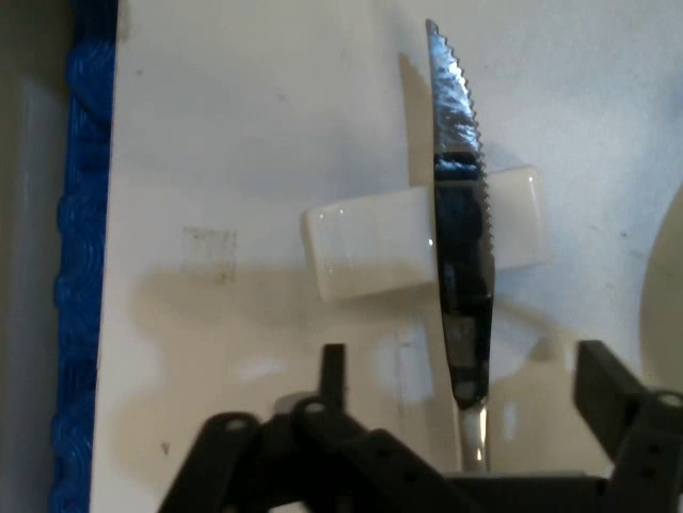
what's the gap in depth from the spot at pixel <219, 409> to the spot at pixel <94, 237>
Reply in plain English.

From the viewpoint, the spot at pixel <94, 237> is farther than the spot at pixel <219, 409> by approximately 20.3 centimetres.

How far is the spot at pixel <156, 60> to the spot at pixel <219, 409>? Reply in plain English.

As the crow flies, the spot at pixel <156, 60> to the spot at pixel <219, 409> is 12.3 centimetres.

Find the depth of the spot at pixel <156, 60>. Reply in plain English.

Along the camera's viewing axis, the spot at pixel <156, 60> is 22.4 centimetres out.

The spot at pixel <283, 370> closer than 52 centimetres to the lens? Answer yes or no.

Yes.

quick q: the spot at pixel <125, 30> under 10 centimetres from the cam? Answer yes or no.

No.

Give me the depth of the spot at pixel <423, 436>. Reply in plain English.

The photo places the spot at pixel <423, 436> at a depth of 22.1 centimetres.

